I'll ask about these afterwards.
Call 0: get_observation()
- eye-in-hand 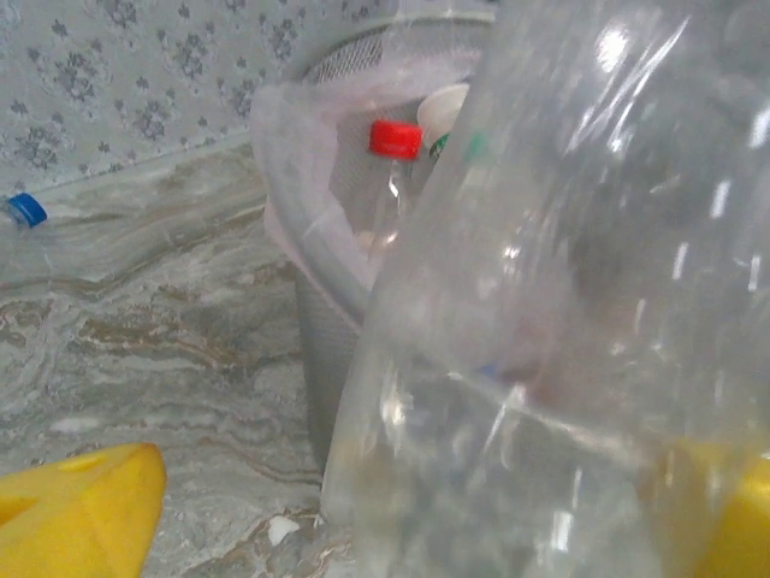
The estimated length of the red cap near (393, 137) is 3.0 centimetres.
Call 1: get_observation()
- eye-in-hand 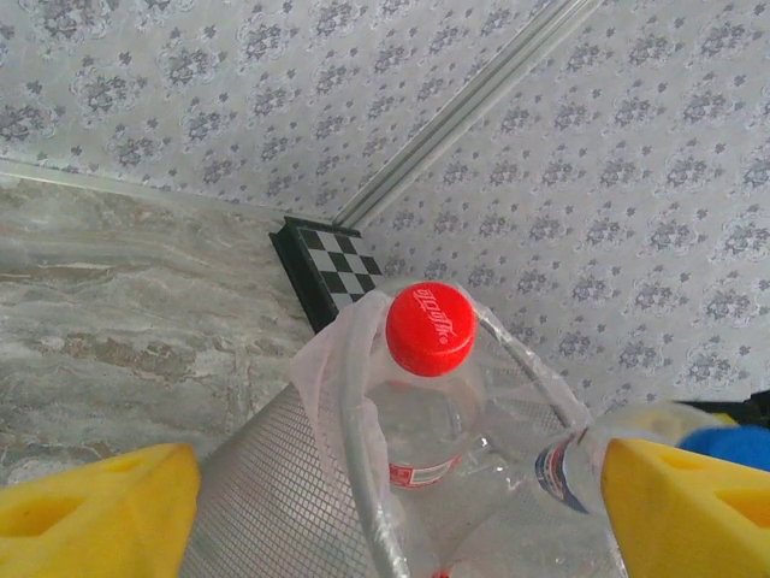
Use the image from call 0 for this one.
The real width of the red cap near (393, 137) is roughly 2.1 centimetres.
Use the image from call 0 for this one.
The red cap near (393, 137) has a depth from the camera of 26.7 centimetres.
